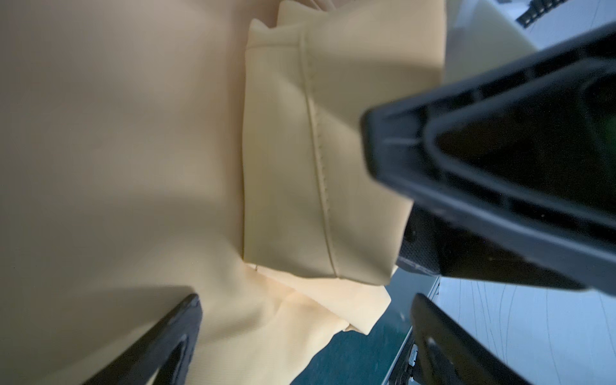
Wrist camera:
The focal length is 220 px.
the spot at pixel 443,296 range from camera:
65.3 cm
more distant of the spot at pixel 106,170 / the spot at pixel 310,338:
the spot at pixel 310,338
depth at the spot at pixel 398,357:
37.4 cm
closest between the spot at pixel 183,161 and the spot at pixel 467,348:
the spot at pixel 467,348
estimated depth of the spot at pixel 103,103:
6.9 cm
